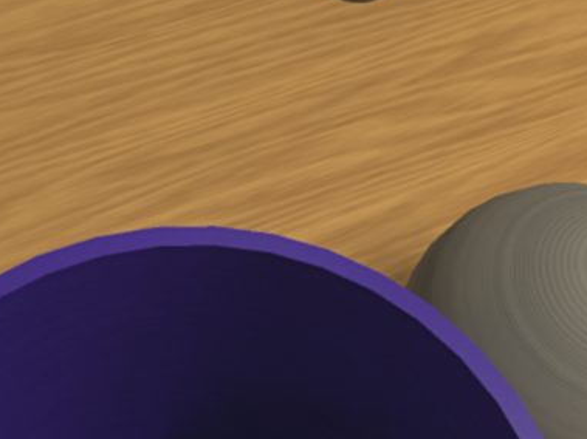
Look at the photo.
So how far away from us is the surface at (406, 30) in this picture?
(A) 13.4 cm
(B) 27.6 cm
B
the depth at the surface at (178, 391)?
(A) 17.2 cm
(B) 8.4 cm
A
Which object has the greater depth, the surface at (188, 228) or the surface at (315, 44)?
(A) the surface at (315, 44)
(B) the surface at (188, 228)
A
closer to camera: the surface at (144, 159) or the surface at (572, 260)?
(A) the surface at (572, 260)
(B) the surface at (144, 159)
A
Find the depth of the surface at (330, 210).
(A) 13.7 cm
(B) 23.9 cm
B
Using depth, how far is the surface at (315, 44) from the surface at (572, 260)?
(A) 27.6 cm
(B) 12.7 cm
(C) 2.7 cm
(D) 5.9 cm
B
